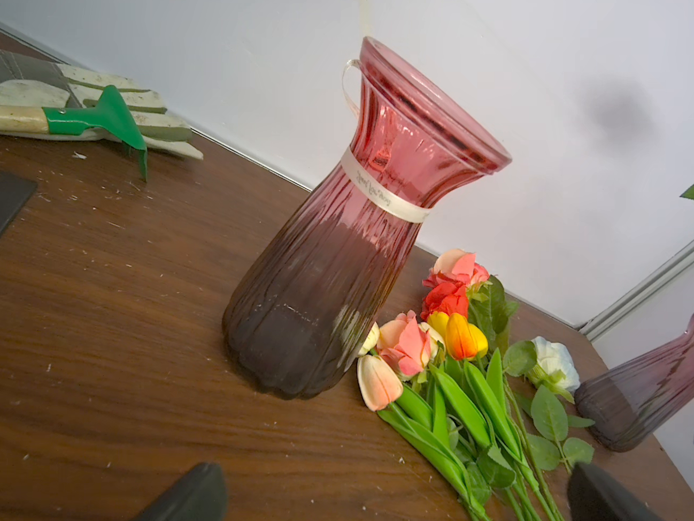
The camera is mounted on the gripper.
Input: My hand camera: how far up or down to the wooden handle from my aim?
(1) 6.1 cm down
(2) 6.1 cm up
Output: 2
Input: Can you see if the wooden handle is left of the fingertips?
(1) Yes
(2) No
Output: 1
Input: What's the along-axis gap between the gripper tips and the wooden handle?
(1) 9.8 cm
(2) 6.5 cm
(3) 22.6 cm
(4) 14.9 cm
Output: 3
